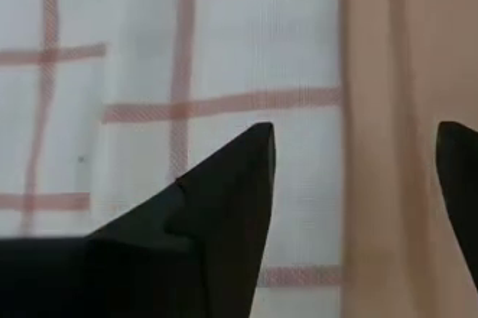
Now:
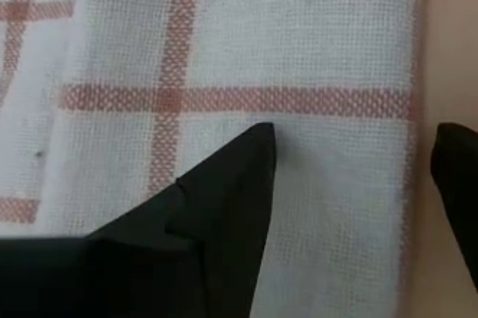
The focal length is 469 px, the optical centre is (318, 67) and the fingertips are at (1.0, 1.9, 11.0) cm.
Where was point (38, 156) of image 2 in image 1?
[81, 161]
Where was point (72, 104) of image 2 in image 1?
[114, 120]
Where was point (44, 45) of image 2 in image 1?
[74, 79]
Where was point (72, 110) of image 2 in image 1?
[114, 124]
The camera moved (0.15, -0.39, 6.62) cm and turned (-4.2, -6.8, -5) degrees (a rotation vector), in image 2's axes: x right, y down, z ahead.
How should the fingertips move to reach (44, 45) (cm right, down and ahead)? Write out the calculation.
Same point in image 1: (74, 79)
Lens distortion: small
Without the rotation = (74, 79) rotated by (4.2, 6.8, 5) degrees = (142, 27)
Disparity in x = 142 - 44 = 98 px
Pixels from centre = 142 - 318 = -176 px
Depth = (focal length * move right - pixels from centre * move ahead) / disparity = (469 * 0.15 - (-176) * 6.62) / 98 = (70.35 - (-1165.12)) / 98 = 1235.47 / 98 = 12.6 cm
Right of the camera = (x - centre x) * depth / focal length = (44 - 318) * 12.6 / 469 = -7.4 cm
Down from the camera = (y - centre y) * depth / focal length = (45 - 67) * 12.6 / 469 = -0.6 cm
From the fingertips = (right, down, depth) - fingertips = (-7.4, -0.6, 12.6) - (1.0, 1.9, 11.0) = (-8.4, -2.5, 1.6) cm
Would closing now pinch that exact spot? no
